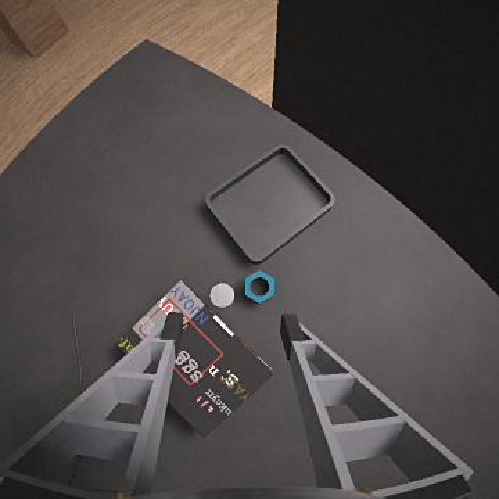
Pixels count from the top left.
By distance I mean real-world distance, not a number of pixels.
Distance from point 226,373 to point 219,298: 0.07 metres
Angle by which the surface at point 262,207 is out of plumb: 90 deg
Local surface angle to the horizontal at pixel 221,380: 0 deg
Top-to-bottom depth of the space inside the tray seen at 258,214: 0.01 metres
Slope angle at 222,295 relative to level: 0 deg
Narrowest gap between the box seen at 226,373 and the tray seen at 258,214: 0.06 metres
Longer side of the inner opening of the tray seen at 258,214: 0.10 metres
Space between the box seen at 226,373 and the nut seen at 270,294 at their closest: 0.03 metres
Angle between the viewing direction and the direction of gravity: 14 deg
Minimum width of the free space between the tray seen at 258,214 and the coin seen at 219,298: 0.03 metres
